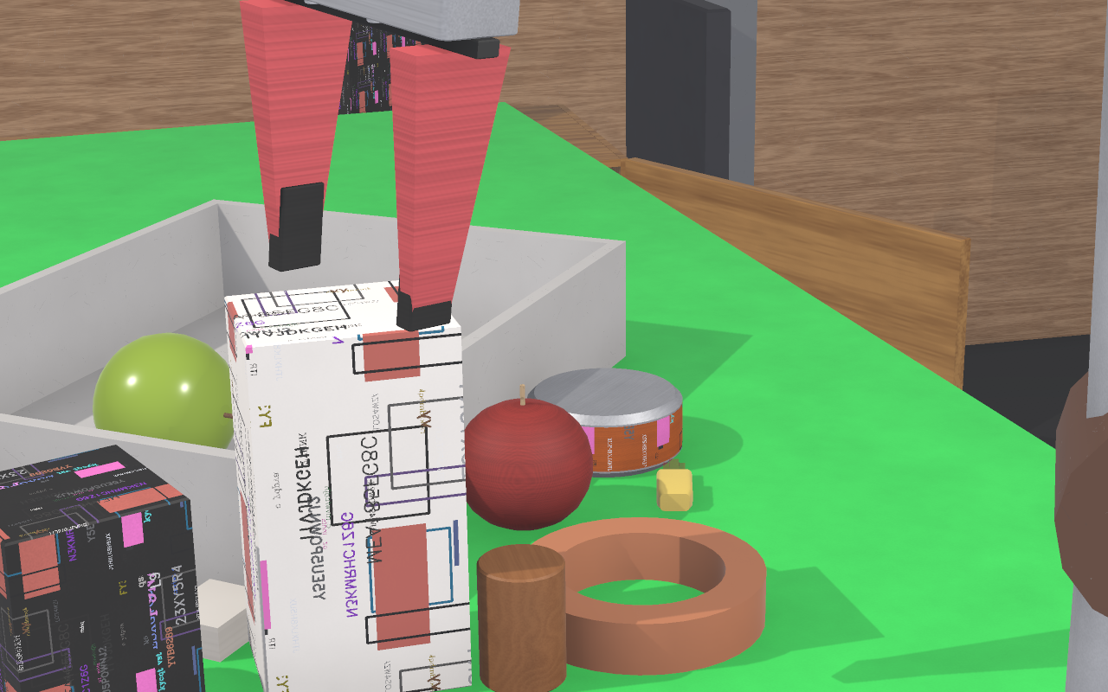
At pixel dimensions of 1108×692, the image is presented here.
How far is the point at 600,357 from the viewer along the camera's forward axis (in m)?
1.18

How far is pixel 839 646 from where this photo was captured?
33.06 inches

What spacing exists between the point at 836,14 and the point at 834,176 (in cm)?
32.5

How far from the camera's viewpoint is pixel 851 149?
3874 mm

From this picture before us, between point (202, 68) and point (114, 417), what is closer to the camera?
point (114, 417)

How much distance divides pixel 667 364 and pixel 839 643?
38.0 cm

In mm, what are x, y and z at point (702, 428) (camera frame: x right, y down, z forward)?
(84, 47, 1093)

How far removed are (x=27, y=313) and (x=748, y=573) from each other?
0.49m

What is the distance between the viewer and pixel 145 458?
2.876 feet

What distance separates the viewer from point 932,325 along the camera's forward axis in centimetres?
172.2

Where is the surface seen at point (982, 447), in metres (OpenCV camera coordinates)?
(0.235, 0.056, 1.059)

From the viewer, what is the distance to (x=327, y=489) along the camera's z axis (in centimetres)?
76.5

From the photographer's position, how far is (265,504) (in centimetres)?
75.9

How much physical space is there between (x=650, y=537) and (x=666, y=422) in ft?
0.45

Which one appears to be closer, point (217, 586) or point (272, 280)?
point (217, 586)

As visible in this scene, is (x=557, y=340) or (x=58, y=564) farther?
(x=557, y=340)

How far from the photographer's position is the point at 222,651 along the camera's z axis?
2.736 feet
